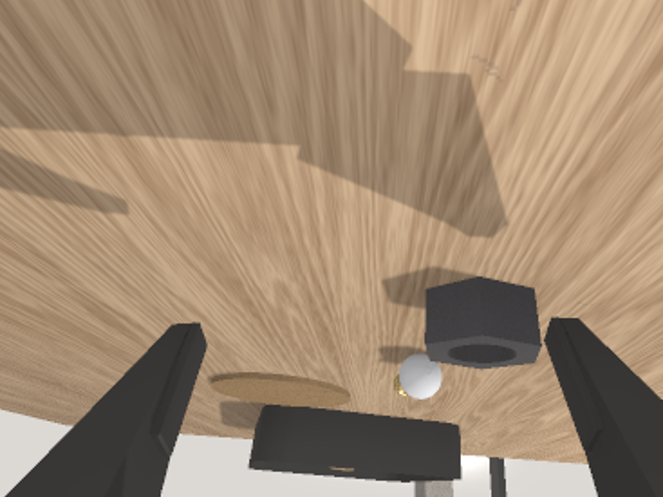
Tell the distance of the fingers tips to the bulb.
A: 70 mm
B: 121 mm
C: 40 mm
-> B
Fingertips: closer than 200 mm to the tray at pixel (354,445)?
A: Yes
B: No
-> B
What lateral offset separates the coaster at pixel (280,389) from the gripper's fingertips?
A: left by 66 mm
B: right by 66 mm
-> A
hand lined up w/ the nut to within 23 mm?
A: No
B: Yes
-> A
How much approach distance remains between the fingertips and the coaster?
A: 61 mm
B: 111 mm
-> B
